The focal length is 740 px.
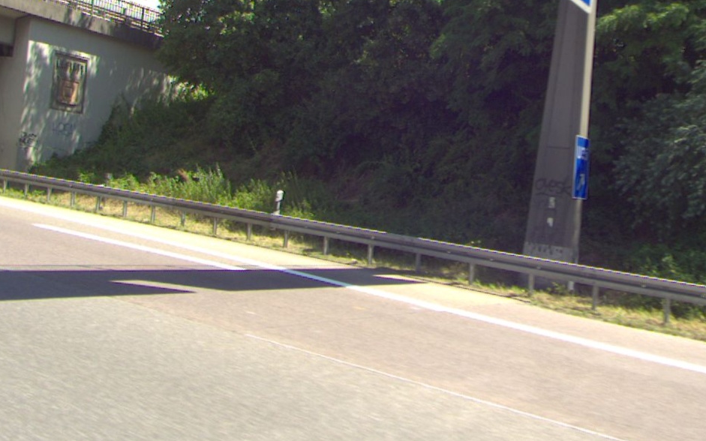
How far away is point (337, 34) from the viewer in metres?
24.8

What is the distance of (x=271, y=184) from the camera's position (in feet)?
79.1

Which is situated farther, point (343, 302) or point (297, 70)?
point (297, 70)

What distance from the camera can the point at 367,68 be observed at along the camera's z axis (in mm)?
23682

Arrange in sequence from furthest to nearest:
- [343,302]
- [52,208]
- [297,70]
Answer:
1. [297,70]
2. [52,208]
3. [343,302]

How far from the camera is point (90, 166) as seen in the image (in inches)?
1137

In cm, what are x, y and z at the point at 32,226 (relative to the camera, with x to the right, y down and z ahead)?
(-660, 11, 1636)

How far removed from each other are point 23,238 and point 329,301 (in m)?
6.42

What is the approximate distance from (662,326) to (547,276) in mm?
2193

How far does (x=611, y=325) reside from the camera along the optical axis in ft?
38.2

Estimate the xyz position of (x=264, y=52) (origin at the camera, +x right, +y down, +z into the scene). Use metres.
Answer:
(-3.15, -5.89, 27.38)

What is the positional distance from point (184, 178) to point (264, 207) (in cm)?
362

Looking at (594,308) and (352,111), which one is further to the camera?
(352,111)

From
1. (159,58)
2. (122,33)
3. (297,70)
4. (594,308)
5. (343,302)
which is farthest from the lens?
(122,33)

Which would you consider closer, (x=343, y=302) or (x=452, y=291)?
(x=343, y=302)

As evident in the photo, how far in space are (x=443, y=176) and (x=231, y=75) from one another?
34.0 feet

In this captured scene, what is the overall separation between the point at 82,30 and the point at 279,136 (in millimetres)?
9895

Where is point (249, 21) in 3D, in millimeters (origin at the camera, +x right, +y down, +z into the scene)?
(-3493, -6604, 25918)

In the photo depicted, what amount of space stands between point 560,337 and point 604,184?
9.03m

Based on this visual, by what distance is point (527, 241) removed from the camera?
1558 centimetres

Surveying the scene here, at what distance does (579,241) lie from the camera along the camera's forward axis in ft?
49.8

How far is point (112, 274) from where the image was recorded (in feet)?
35.3

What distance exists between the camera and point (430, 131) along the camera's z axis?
2273 centimetres
